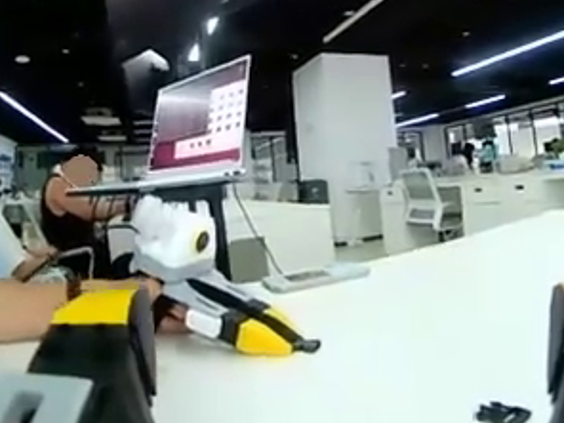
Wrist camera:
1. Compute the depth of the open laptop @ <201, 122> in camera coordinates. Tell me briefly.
87 cm from the camera.
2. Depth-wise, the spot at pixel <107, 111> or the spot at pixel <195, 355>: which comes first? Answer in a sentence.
The spot at pixel <195, 355> is closer to the camera.
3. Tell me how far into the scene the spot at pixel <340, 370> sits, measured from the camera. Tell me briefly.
Around 31 cm.
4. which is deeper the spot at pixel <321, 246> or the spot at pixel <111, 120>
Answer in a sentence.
The spot at pixel <111, 120> is the farther one.
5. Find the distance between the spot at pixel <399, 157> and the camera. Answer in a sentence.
I'd say 400 cm.
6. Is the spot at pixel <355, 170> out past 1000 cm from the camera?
No
